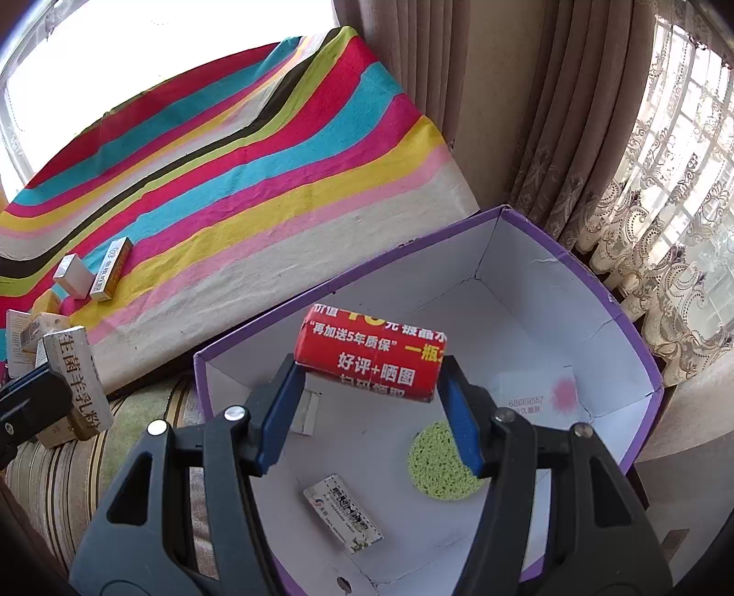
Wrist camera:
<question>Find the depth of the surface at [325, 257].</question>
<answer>About 0.218 m.</answer>
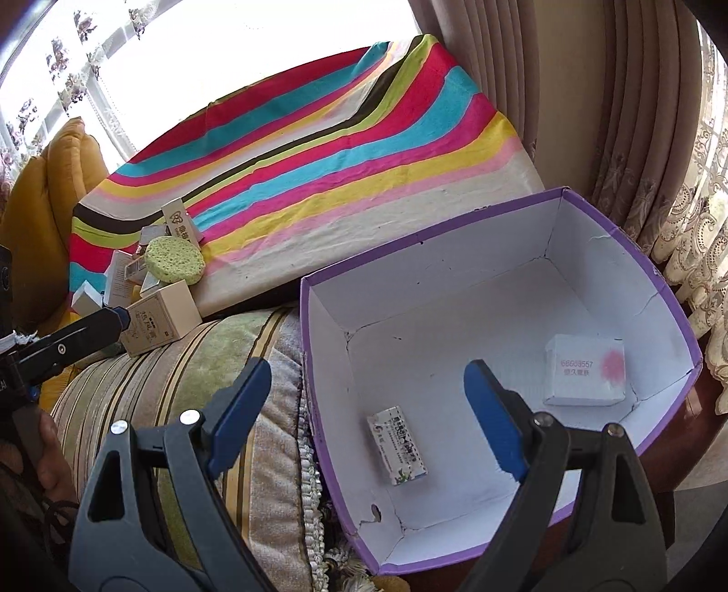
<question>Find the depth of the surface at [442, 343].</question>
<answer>About 0.289 m.</answer>
